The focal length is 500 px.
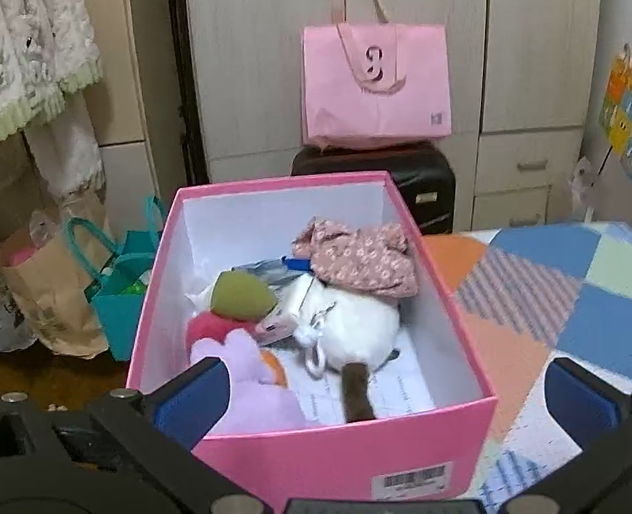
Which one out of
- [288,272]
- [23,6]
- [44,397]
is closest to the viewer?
[288,272]

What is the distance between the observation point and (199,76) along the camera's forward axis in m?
1.079

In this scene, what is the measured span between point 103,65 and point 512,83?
41.35 inches

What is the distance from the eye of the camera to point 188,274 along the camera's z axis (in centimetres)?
48.0

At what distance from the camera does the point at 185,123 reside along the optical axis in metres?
1.402

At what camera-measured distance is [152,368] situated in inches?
12.54

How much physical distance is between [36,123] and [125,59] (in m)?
0.304

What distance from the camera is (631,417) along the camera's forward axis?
80 millimetres

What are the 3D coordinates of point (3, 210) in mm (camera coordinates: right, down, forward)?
(-922, -126, 1263)

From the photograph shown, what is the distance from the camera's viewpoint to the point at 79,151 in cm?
117.0

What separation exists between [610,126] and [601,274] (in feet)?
2.329

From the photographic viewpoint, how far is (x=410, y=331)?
43.1 cm

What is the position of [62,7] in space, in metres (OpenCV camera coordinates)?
(-0.574, -0.533, 0.904)

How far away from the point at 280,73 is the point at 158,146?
42.0 cm

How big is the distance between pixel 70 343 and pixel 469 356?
3.617 feet

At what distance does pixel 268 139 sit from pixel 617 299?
35.52 inches

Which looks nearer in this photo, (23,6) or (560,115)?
(23,6)

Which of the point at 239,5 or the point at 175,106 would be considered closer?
the point at 239,5

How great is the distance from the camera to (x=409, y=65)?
1017 mm

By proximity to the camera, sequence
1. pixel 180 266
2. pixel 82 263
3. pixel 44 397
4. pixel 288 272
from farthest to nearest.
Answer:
pixel 44 397 → pixel 82 263 → pixel 180 266 → pixel 288 272

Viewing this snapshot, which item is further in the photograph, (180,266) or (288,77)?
(288,77)

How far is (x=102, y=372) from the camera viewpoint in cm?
130.9

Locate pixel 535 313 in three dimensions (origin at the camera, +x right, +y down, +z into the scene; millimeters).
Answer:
(213, 56, 458)
